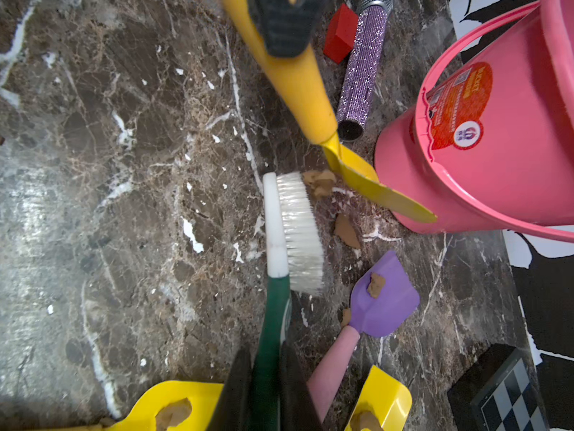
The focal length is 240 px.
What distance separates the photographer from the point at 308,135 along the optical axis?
5.05 inches

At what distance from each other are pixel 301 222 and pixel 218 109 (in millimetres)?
168

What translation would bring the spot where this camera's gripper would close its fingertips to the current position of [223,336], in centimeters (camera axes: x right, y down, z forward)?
(-4.5, 4.5, 10.8)

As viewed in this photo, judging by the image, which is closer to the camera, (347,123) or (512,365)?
(347,123)

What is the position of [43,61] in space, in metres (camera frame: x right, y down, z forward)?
(-0.190, -0.112, 0.171)

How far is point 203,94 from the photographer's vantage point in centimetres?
23.6

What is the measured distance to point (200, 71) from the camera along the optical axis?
0.785 ft

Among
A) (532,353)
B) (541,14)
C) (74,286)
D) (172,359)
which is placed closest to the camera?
(74,286)

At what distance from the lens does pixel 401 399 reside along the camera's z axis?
26.5 centimetres

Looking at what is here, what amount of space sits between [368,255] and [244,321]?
174 millimetres

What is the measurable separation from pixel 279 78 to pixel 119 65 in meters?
0.186

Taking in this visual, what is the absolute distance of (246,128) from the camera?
255 mm

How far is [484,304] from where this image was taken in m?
0.419

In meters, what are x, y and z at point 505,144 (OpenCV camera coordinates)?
(0.173, -0.053, 0.215)

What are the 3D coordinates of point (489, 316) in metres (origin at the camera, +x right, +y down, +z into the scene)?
(0.320, 0.151, 0.419)

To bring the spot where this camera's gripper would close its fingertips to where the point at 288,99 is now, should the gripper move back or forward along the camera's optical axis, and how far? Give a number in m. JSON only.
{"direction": "forward", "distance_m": 0.020}

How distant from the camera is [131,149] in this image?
192mm

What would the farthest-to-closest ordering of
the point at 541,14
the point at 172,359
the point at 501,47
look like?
the point at 501,47
the point at 541,14
the point at 172,359

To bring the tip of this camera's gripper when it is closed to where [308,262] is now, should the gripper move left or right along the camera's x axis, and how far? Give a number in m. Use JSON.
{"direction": "right", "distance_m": 0.020}

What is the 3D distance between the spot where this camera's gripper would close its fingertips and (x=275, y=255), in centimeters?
4.1

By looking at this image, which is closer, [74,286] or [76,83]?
[74,286]

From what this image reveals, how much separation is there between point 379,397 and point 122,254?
0.280 m

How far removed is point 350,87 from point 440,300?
0.298 m

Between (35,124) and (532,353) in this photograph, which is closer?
(35,124)

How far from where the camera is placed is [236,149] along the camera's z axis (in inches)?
9.59

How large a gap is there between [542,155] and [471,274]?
27.0 cm

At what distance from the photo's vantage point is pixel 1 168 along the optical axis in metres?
0.146
